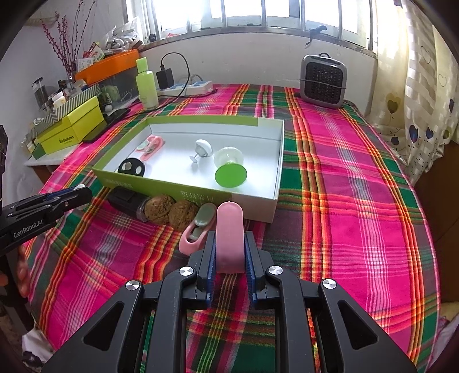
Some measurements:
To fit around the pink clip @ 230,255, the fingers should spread 2 centimetres.
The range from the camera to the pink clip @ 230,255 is 10 centimetres.
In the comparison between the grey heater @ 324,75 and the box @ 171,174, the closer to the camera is the box.
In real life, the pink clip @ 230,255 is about 5 centimetres long.
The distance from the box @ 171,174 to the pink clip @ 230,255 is 15 centimetres.
